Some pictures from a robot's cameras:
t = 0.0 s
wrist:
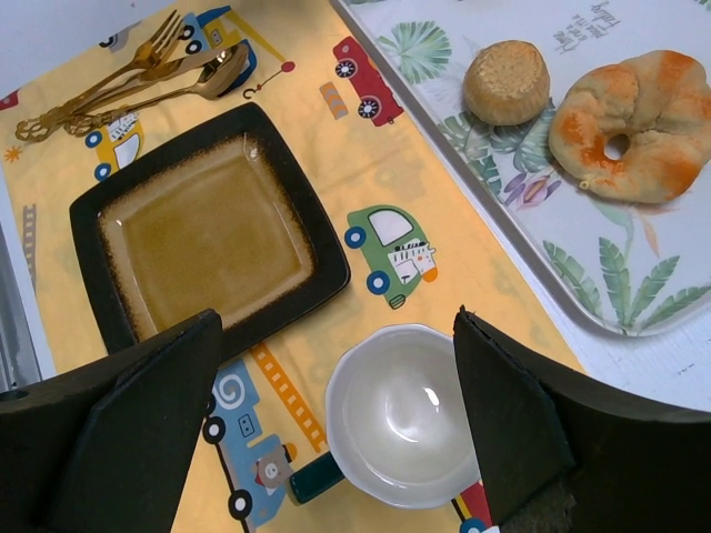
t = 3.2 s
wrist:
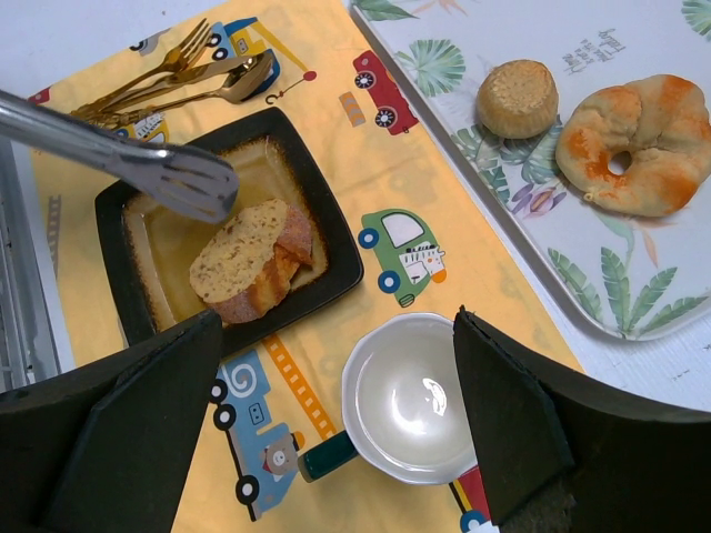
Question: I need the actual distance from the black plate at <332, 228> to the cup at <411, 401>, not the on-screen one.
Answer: My estimate is 164 mm.

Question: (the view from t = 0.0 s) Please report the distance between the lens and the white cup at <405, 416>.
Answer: Depth: 298 mm.

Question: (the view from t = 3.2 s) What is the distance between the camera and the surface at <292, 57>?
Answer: The surface at <292, 57> sits about 444 mm away.

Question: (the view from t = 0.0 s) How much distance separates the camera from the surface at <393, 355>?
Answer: The surface at <393, 355> sits about 233 mm away.

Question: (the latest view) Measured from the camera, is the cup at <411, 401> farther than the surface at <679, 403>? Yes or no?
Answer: no

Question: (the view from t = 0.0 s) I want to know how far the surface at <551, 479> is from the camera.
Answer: It's 77 mm away.

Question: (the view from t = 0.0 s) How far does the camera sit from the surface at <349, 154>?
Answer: Approximately 374 mm.

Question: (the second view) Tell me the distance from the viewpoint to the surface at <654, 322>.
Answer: Around 313 mm.

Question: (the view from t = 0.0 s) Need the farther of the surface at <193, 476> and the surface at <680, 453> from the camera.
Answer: The surface at <193, 476> is the more distant one.

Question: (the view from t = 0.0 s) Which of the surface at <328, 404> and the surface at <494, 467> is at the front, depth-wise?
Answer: The surface at <494, 467>, it seems.

